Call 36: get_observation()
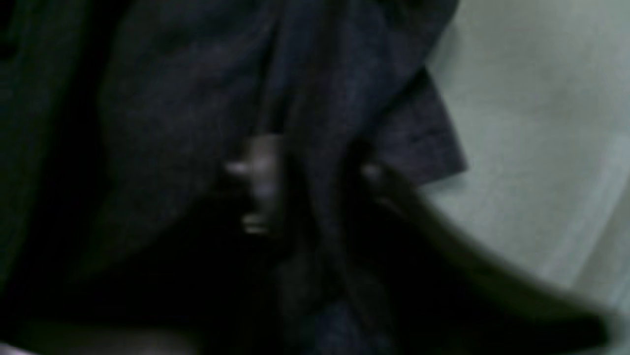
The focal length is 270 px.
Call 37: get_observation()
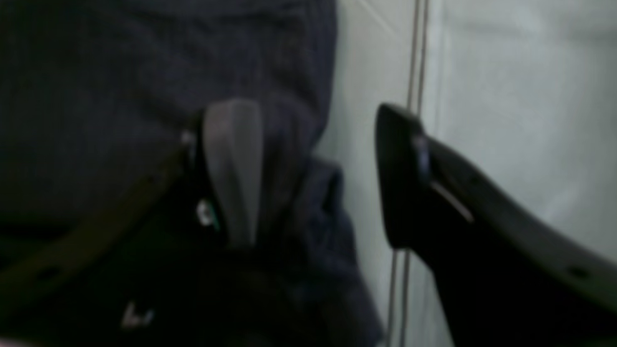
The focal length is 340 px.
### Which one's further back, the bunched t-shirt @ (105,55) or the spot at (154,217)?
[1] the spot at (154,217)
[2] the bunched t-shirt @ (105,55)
2

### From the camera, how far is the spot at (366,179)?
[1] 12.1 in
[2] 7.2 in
2

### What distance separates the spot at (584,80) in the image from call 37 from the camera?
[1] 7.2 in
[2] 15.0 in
1

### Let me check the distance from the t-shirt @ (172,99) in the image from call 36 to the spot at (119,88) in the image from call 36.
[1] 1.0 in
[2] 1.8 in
1

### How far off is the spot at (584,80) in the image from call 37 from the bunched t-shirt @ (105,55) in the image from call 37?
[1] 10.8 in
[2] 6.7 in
1

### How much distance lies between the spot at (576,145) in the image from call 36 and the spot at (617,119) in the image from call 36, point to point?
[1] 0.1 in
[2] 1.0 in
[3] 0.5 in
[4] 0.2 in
2

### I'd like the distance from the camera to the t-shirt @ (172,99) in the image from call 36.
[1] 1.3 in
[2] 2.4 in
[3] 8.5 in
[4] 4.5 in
4

